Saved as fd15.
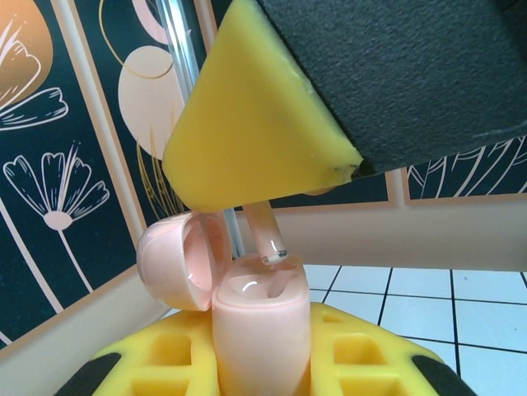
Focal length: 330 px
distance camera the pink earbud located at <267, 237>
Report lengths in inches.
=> 3 inches
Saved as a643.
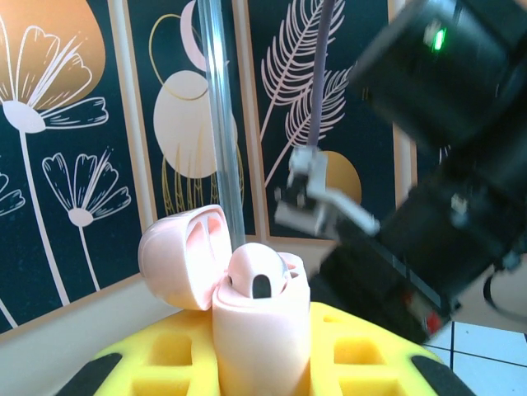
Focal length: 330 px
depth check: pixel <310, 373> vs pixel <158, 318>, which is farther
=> pixel <158, 318>
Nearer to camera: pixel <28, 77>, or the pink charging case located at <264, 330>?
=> the pink charging case located at <264, 330>
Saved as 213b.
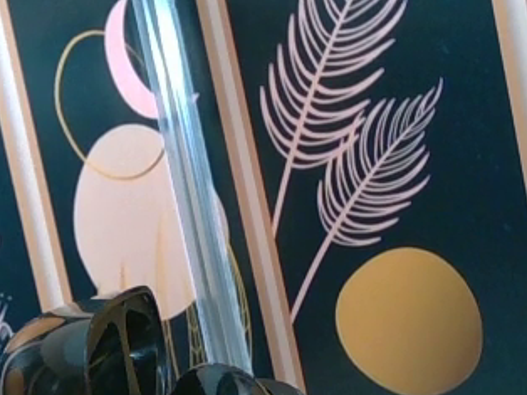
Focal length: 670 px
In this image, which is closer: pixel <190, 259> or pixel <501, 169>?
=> pixel <501, 169>
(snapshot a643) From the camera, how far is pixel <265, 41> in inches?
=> 30 inches
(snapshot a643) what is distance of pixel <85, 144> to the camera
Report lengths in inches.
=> 22 inches
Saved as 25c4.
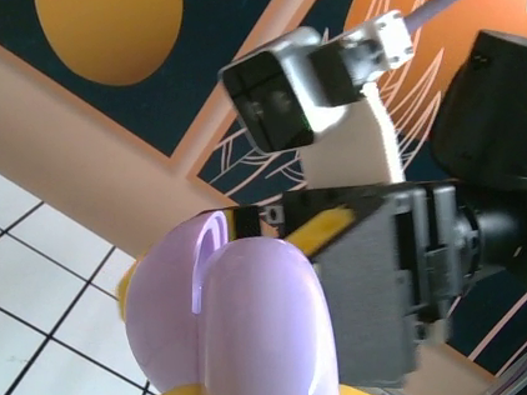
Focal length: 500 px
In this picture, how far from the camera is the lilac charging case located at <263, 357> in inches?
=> 3 inches
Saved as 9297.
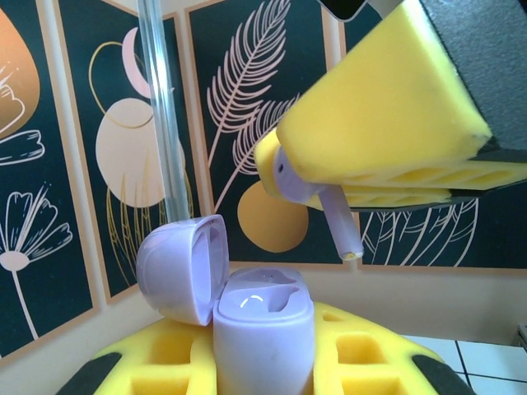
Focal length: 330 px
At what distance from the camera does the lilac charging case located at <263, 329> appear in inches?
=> 2 inches
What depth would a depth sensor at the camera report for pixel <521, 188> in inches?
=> 22 inches
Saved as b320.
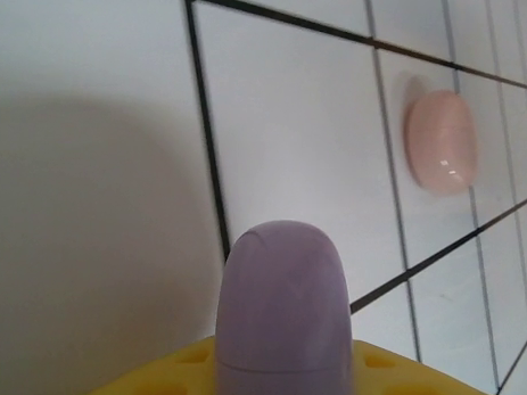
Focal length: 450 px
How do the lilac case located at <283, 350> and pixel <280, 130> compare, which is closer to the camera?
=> the lilac case located at <283, 350>
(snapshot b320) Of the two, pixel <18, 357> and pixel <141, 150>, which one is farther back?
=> pixel <141, 150>
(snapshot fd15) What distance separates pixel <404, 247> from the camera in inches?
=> 27 inches
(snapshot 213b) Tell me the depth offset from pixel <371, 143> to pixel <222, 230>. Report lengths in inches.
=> 5 inches
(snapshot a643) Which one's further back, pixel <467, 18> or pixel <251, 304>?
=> pixel <467, 18>
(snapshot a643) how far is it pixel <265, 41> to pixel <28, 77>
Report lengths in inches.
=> 19 inches
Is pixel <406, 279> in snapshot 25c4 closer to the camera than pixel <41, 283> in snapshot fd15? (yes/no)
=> yes
